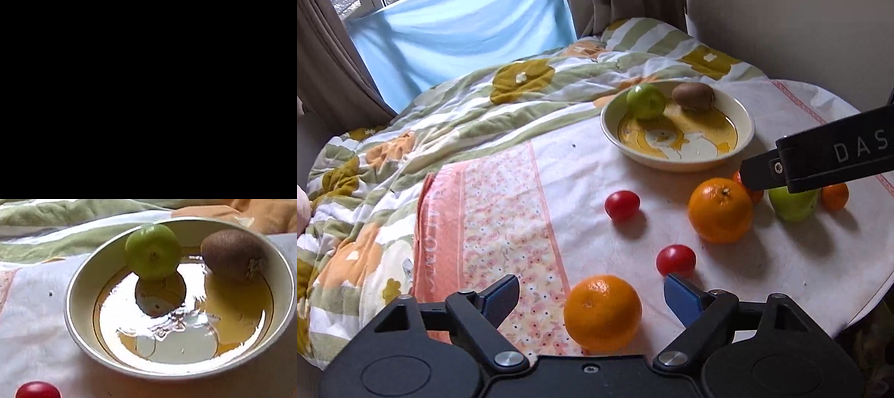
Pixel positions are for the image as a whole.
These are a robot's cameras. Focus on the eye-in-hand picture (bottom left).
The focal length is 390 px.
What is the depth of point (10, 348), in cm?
36.0
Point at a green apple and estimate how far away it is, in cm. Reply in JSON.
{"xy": [152, 250], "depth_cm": 34.4}
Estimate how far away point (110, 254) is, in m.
0.384
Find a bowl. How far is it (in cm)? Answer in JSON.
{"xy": [286, 296], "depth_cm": 30.6}
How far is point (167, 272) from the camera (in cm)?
35.4
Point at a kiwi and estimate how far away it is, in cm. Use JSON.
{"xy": [234, 254], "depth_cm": 32.5}
